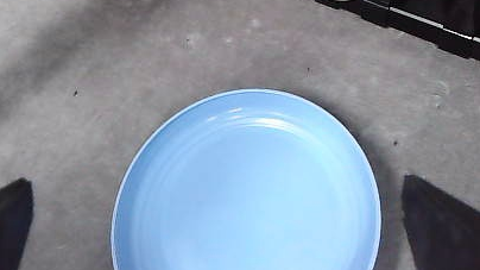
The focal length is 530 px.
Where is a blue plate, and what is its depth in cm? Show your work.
Location: (246, 233)
Endpoints: (113, 221), (379, 221)
Size in pixels = 379 − 113 = 266 px
True size ≈ 19.4 cm
Distance from the camera = focal length × true size ÷ size in pixels = 530 × 19.4 ÷ 266 = 38.7 cm
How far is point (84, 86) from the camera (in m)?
0.524
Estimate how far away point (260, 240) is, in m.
0.387
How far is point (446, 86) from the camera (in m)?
0.415
